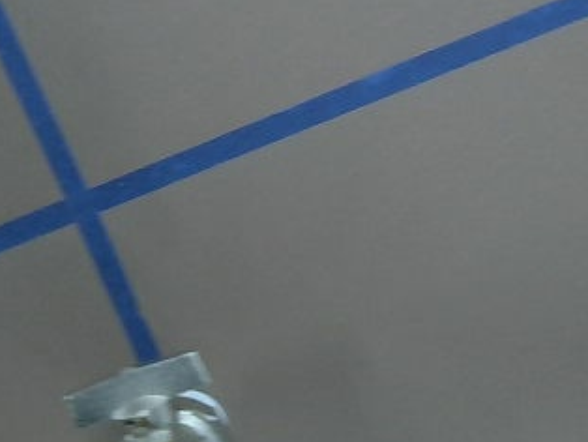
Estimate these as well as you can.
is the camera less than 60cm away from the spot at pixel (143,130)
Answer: Yep.
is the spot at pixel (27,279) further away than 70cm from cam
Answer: Nope.
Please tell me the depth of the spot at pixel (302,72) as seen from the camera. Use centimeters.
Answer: 32.5cm.
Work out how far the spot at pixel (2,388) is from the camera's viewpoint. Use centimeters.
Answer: 34.4cm.
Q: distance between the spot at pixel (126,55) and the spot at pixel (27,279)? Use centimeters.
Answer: 9.6cm.
